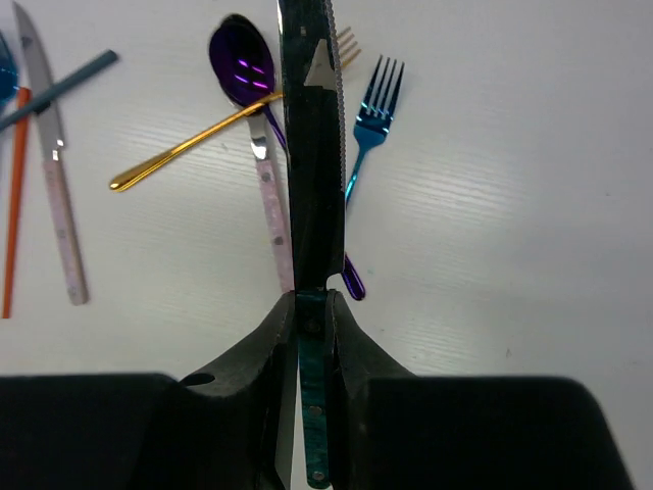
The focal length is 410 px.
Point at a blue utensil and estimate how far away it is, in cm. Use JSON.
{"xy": [374, 116], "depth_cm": 27.6}
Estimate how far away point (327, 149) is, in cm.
11.0
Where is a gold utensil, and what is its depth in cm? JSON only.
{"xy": [123, 181], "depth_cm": 30.8}
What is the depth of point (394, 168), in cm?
28.2
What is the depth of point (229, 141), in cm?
29.4
